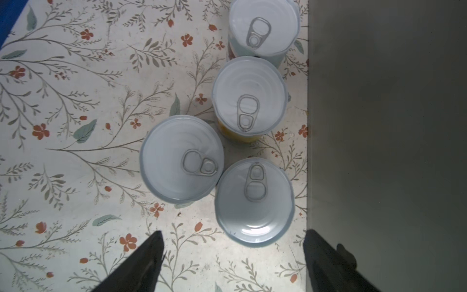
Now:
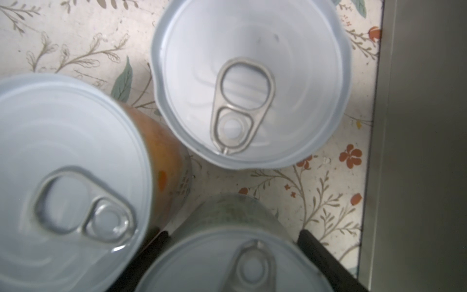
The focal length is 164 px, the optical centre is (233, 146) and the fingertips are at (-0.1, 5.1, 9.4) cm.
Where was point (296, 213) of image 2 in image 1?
[279, 165]
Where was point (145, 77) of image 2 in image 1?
[187, 103]
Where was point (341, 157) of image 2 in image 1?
[299, 132]
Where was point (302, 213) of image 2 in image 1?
[282, 165]
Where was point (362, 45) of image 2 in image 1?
[303, 69]
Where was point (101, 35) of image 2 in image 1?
[159, 82]
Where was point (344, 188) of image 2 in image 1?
[303, 148]
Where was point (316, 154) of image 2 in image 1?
[286, 132]
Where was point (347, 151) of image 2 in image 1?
[302, 128]
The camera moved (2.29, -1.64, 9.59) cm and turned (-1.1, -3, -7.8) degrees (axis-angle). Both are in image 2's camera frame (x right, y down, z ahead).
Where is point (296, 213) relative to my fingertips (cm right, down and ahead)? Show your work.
Same point in image 1: (279, 165)
Lens distortion: small
Without the rotation = (279, 165) rotated by (1.1, 3, 7.8) degrees = (285, 169)
Disparity in y = 169 - 213 = -44 px
Pixels from centre = 169 - 146 = 23 px
Depth = (focal length * move down - pixels from centre * move ahead) / disparity = (164 * (-1.64) - 23 * 9.59) / (-44) = (-268.96 - 220.57) / (-44) = -489.53 / (-44) = 11.1 cm
Right of the camera: about 4.2 cm
Down from the camera: about 4.2 cm
Offset = (right, down, depth) - fingertips = (4.2, 4.2, 11.1) - (-0.1, 5.1, 9.4) = (4.3, -0.9, 1.7) cm
If I closed now, would that point be between the fingertips? no
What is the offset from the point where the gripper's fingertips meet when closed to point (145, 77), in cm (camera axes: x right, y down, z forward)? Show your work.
Same point in image 1: (187, 103)
Lens distortion: small
Without the rotation = (187, 103) rotated by (1.1, 3, 7.8) degrees = (202, 95)
Disparity in x = 202 - 145 = 57 px
Pixels from centre = 202 - 233 = -31 px
Depth = (focal length * move right - pixels from centre * move ahead) / disparity = (164 * 2.29 - (-31) * 9.59) / 57 = (375.56 - (-297.29)) / 57 = 672.85 / 57 = 11.8 cm
Right of the camera: about -6.3 cm
Down from the camera: about -4.7 cm
Offset = (right, down, depth) - fingertips = (-6.3, -4.7, 11.8) - (-0.1, 5.1, 9.4) = (-6.2, -9.8, 2.4) cm
If I closed now, would that point be between the fingertips? no
